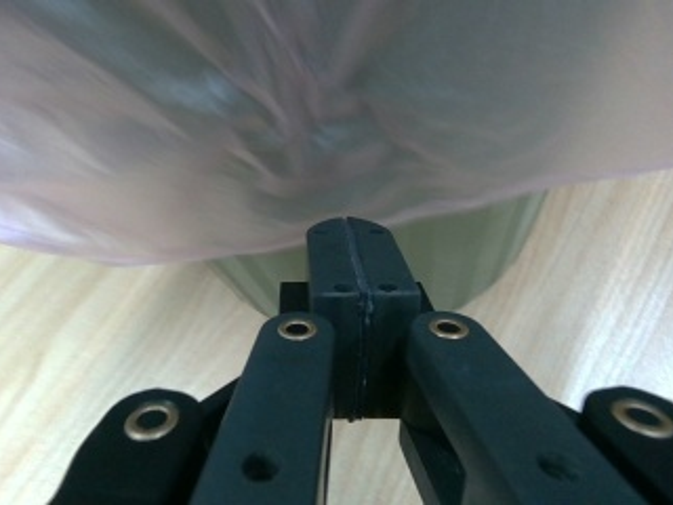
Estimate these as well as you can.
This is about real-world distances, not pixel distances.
Checking: how far is the spot at pixel column 568, row 350 from the spot at pixel column 118, row 428? A rough figure will do.
Answer: 16 centimetres
What's the range from the camera to the spot at pixel column 171, row 283? A rough figure will do.
Answer: 22 centimetres
How far is the spot at pixel column 217, row 337 from the spot at pixel column 480, row 310? A rough figure will do.
Answer: 11 centimetres
Is the spot at pixel column 480, row 310 less than 40 centimetres from the camera?
Answer: yes
